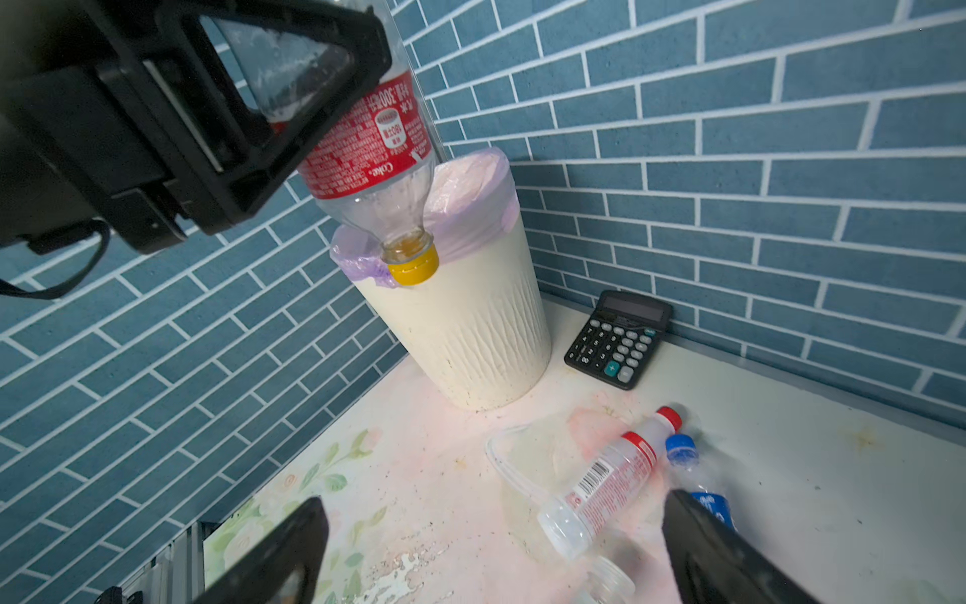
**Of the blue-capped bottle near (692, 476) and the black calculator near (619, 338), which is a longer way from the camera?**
It would be the black calculator.

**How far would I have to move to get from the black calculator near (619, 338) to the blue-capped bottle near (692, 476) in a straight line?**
They're about 8.1 in apart.

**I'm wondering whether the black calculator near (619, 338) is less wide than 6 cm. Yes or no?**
No

